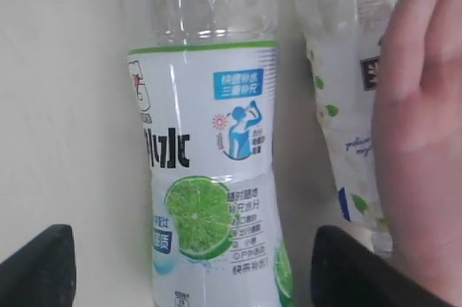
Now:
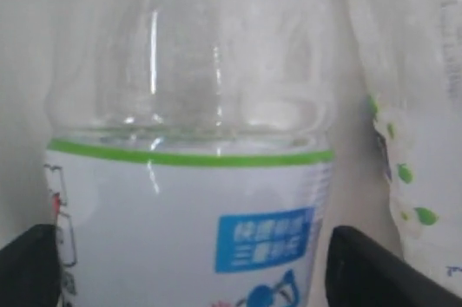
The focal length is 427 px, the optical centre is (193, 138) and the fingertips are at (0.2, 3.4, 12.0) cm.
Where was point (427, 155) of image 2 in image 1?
[331, 68]
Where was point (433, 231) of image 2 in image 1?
[336, 120]
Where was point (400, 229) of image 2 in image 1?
[321, 125]
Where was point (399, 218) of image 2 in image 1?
[319, 117]
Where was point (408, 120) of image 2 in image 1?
[319, 45]
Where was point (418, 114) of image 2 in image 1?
[325, 41]
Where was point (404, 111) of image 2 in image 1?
[317, 39]
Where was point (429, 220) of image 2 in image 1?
[333, 113]
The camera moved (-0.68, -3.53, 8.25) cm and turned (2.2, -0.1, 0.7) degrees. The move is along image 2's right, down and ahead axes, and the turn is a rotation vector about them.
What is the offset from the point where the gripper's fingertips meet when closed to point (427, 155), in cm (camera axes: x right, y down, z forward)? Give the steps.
Match in image 1: (331, 68)
Lens distortion: small
With the camera's turn undone = (331, 68) rotated by (-2.2, 0.1, -0.7) degrees = (330, 83)
Parallax in x = 330 - 427 = -97 px
Pixels from centre = 330 - 193 = 137 px
Depth = (focal length × move right - pixels from centre × move ahead) / parallax = (427 × (-0.68) - 137 × 8.25) / (-97) = (-290.36 - 1130.25) / (-97) = -1420.61 / (-97) = 14.6 cm
Right of the camera = (x - centre x) × depth / focal length = (427 - 193) × 14.6 / 427 = 8.0 cm
Down from the camera = (y - centre y) × depth / focal length = (155 - 138) × 14.6 / 427 = 0.6 cm
From the fingertips = (right, down, depth) - fingertips = (8.0, 0.6, 14.6) - (0.2, 3.4, 12.0) = (7.8, -2.8, 2.6) cm
Between the fingers? no
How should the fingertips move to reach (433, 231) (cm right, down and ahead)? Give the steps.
Match in image 1: (336, 120)
Lens distortion: small
With the camera's turn undone = (336, 120) rotated by (-2.2, 0.1, -0.7) degrees = (337, 135)
Parallax in x = 337 - 433 = -96 px
Pixels from centre = 337 - 193 = 144 px
Depth = (focal length × move right - pixels from centre × move ahead) / parallax = (427 × (-0.68) - 144 × 8.25) / (-96) = (-290.36 - 1188) / (-96) = -1478.36 / (-96) = 15.4 cm
Right of the camera = (x - centre x) × depth / focal length = (433 - 193) × 15.4 / 427 = 8.7 cm
Down from the camera = (y - centre y) × depth / focal length = (231 - 138) × 15.4 / 427 = 3.4 cm
From the fingertips = (right, down, depth) - fingertips = (8.7, 3.4, 15.4) - (0.2, 3.4, 12.0) = (8.5, 0.0, 3.4) cm
Between the fingers? no
